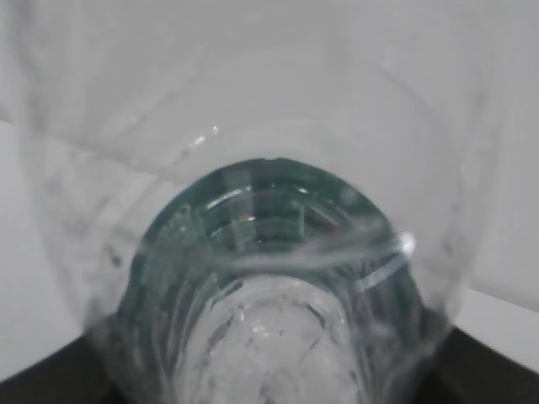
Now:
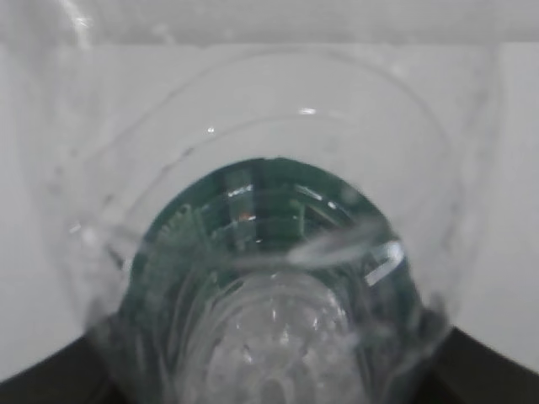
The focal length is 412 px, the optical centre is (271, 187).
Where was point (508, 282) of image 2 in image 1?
out of view
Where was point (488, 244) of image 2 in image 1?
out of view
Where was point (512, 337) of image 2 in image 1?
out of view
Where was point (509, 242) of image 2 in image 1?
out of view
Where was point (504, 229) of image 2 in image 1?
out of view
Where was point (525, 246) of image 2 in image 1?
out of view
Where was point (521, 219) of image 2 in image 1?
out of view
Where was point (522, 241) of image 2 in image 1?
out of view
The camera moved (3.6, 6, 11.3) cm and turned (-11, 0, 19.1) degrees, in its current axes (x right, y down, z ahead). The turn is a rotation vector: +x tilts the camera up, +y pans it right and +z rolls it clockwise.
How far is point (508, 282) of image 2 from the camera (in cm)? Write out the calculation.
Same point in image 1: out of view, so can't triangulate
Depth ≈ 17.8 cm
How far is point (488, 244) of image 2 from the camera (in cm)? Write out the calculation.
Same point in image 1: out of view, so can't triangulate
Depth ≈ 19.2 cm
